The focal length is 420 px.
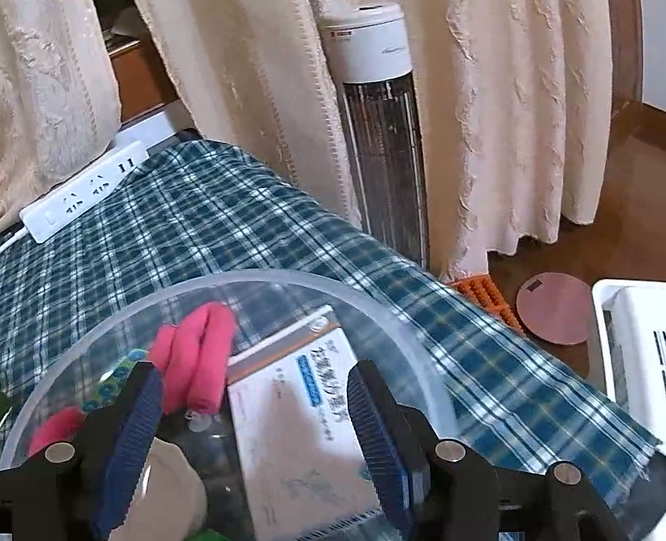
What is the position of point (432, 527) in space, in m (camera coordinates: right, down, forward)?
(0.021, 0.048, 0.067)

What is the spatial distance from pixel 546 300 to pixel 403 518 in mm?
1220

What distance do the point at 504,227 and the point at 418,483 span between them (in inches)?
46.96

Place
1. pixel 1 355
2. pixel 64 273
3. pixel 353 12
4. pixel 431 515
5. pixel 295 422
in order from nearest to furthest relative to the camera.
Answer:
pixel 431 515 < pixel 295 422 < pixel 1 355 < pixel 64 273 < pixel 353 12

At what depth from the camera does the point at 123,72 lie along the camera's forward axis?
49.5 centimetres

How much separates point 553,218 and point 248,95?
101.4 centimetres

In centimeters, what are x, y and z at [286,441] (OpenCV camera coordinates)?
(-1.7, 7.1, 16.2)

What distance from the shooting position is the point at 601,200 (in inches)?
54.78

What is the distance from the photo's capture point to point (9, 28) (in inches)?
11.12

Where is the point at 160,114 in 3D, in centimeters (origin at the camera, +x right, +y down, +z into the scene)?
(-24.9, -23.4, 55.0)

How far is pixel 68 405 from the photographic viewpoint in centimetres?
20.4

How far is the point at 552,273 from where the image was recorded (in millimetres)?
1185

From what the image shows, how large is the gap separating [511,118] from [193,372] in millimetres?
984

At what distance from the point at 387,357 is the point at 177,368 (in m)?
0.099

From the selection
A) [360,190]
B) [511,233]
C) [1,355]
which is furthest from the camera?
[511,233]

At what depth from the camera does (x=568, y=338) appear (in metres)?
1.014

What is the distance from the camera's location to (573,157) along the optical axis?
1.112 meters

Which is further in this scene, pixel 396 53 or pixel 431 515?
pixel 396 53

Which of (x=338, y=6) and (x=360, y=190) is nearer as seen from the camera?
(x=338, y=6)

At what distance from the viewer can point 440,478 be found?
7.6 centimetres

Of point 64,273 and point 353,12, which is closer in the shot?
point 64,273

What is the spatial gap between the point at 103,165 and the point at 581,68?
3.868 feet

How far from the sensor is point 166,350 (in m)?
0.208
